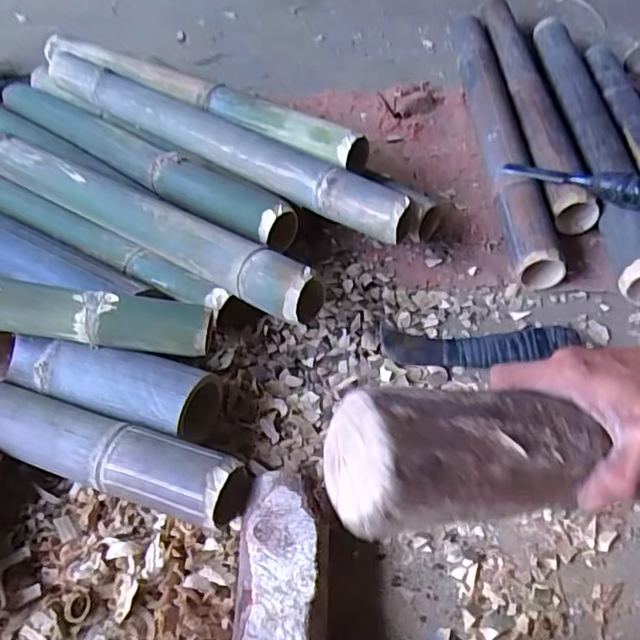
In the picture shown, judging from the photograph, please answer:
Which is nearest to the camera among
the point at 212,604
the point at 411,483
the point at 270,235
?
the point at 411,483

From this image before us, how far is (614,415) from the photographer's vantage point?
1.050ft

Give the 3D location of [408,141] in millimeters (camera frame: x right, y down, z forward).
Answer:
(136, -271, 866)

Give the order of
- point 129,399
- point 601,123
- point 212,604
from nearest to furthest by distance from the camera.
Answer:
1. point 212,604
2. point 129,399
3. point 601,123

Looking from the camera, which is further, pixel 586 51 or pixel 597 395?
pixel 586 51

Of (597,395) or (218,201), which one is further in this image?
(218,201)

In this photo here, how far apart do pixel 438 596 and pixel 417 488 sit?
25.0cm

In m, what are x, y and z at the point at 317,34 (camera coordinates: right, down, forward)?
(-0.005, -0.596, 1.187)

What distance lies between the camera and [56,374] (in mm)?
551

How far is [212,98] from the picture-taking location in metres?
0.796

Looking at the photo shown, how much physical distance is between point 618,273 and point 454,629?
430mm

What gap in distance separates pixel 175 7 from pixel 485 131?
3.132 ft

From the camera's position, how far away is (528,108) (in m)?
0.790

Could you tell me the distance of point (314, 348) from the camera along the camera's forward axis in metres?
0.631

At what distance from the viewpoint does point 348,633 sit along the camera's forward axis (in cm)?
45.9

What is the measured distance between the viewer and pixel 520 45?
3.003 ft

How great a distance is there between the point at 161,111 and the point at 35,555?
57.5cm

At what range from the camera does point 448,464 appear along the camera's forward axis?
11.17 inches

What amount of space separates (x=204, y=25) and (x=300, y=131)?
72.9 cm

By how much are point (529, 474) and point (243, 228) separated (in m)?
0.467

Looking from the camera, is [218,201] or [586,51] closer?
[218,201]

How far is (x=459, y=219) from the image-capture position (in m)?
0.742

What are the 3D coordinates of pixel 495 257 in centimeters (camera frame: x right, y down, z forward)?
(21.4, -7.7, 69.6)
